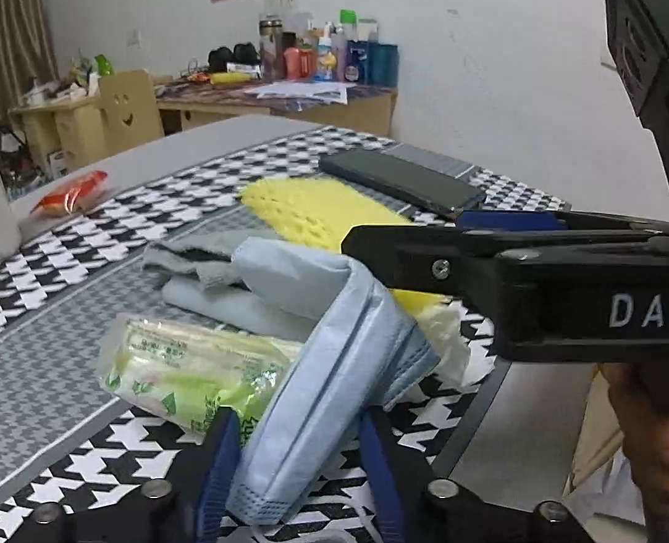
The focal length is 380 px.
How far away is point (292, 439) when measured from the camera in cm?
10.3

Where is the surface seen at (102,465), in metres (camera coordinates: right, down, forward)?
(-0.096, 0.079, 0.121)

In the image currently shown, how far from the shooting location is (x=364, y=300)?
0.107 metres

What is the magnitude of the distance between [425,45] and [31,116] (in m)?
2.420

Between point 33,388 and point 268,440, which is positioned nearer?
point 268,440

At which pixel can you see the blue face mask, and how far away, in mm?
[333,364], 105 mm

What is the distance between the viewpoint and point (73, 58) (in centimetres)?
219.3

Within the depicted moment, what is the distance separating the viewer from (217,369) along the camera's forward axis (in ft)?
0.401

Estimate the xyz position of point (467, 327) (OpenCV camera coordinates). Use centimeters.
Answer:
(7.7, 3.1, 20.7)

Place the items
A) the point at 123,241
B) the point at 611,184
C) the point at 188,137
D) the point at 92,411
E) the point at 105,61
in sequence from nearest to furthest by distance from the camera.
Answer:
1. the point at 92,411
2. the point at 123,241
3. the point at 188,137
4. the point at 611,184
5. the point at 105,61

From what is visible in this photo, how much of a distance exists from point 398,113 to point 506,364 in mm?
1137

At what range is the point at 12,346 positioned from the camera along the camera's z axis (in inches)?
6.58

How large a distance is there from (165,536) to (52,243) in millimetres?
308

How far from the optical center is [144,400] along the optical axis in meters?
0.114

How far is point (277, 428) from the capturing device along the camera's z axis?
4.10 inches

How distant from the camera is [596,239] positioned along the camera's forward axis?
6.9 centimetres

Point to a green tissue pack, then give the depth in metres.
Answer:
(197, 370), 0.120 metres

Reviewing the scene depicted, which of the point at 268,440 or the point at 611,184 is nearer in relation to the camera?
the point at 268,440

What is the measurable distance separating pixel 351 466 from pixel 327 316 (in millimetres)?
69
